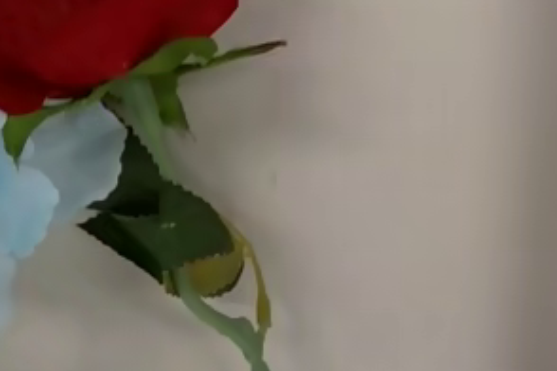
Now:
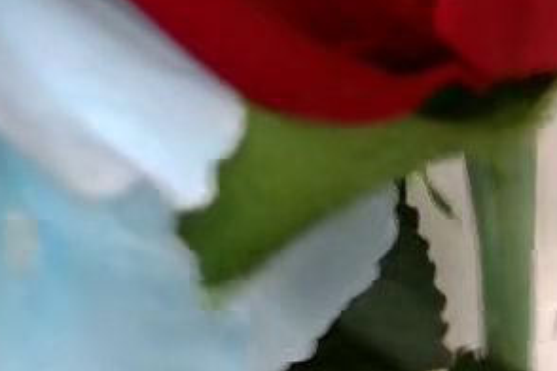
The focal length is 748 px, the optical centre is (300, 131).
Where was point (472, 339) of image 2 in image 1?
[231, 192]
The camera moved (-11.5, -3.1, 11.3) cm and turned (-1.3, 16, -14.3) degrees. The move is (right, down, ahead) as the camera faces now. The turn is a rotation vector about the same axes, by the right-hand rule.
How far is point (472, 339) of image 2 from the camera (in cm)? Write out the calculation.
Same point in image 1: (231, 192)
Lens distortion: small
Without the rotation = (231, 192) rotated by (1.3, -16, 14.3) degrees = (-1, 131)
Disparity in x = -1 − 472 = -473 px
Pixels from centre = -1 − 300 = -301 px
Depth = (focal length × move right − pixels from centre × move ahead) ÷ disparity = (748 × (-11.5) − (-301) × 11.3) ÷ (-473) = (-8602 − (-3401.3)) ÷ (-473) = -5200.7 ÷ (-473) = 11.0 cm
